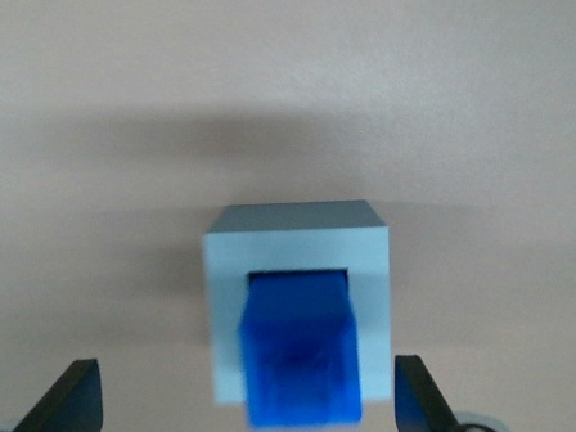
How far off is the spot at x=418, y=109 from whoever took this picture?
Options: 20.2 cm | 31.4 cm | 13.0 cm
31.4 cm
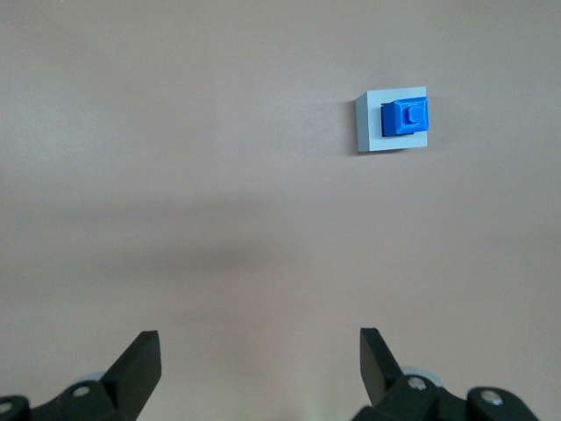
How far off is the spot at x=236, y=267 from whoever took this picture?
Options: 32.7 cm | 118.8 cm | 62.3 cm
62.3 cm
